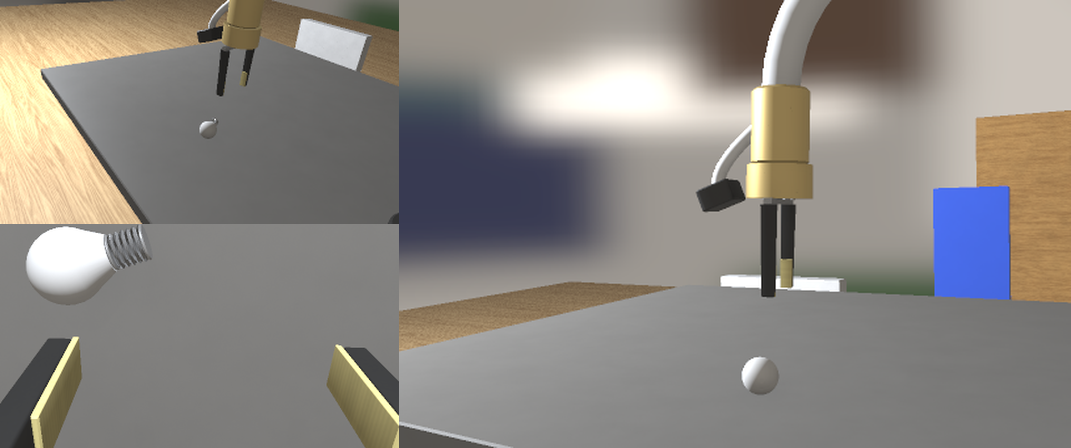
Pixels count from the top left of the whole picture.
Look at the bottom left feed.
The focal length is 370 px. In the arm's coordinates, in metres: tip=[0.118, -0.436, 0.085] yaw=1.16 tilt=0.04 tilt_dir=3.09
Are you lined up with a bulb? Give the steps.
Bulb: pixel (82, 261)
Where the gripper would land: (195, 268)
Gap right in the picture ≈ -0.049 m
Gap up in the picture ≈ 0.012 m
Picture right, in the arm's axes = (cos(yaw), sin(yaw)) = (cos(1.16), sin(1.16)) = (0.399, 0.917)
Picture up, in the arm's axes = (-sin(yaw), cos(yaw)) = (-0.917, 0.399)
Move = gap right · picture right + gap up · picture up = -0.049 · (0.399, 0.917) + 0.012 · (-0.917, 0.399) = (-0.031, -0.040) m
New position = tip + move = (0.118, -0.436) + (-0.031, -0.040) = (0.087, -0.476) m
Distance to move = √((-0.031)² + (-0.040)²) = 0.051 m
Lined up (within 0.02 m)? 0.051 ≥ 0.02, so no
